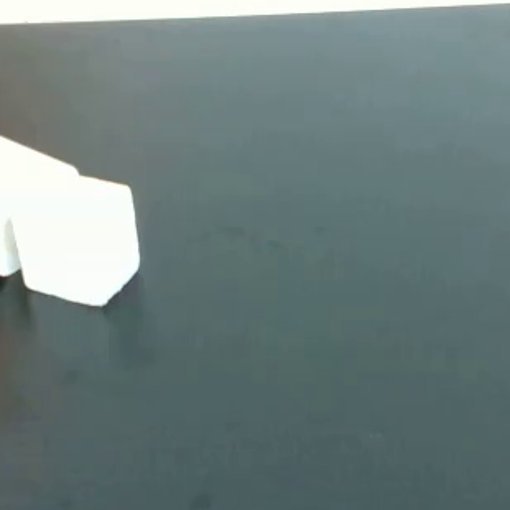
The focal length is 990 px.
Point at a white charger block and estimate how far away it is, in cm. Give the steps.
Location: (78, 241)
Edges: (69, 181), (85, 303)
Span in pixels = sqrt((85 - 69)**2 + (303 - 181)**2) = 123 px
Actual span ~ 4.2 cm
Distance from the camera = focal length * actual span / span in pixels = 990 * 4.2 / 123 = 33.8 cm
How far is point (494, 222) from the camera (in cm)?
38.7
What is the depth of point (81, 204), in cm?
33.3
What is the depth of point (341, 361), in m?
0.326
